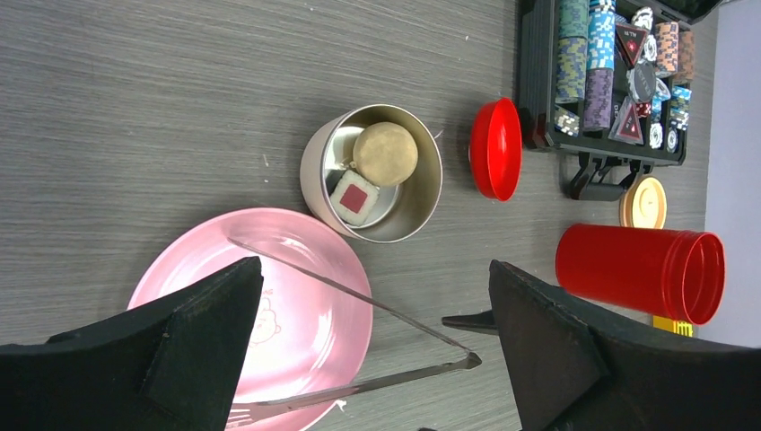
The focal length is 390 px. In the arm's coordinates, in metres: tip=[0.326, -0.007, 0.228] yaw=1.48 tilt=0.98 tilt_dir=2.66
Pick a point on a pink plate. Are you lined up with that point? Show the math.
Pink plate: at (310, 337)
Where the gripper would land, going straight down: (259, 239)
Error right in the image ≈ 0.049 m
Error up in the image ≈ -0.093 m
Image right, in the arm's axes = (cos(yaw), sin(yaw)) = (cos(1.48), sin(1.48)) = (0.091, 0.996)
Image up, in the arm's axes = (-sin(yaw), cos(yaw)) = (-0.996, 0.091)
Move = error right * image right + error up * image up = 0.049 * (0.091, 0.996) + (-0.093) * (-0.996, 0.091) = (0.097, 0.040) m
Goal = tip + move = (0.326, -0.007) + (0.097, 0.040) = (0.423, 0.033) m
Length of the move = sqrt(0.097^2 + 0.040^2) = 0.105 m
Lined up (within 0.02 m)? 0.105 >= 0.02, so no
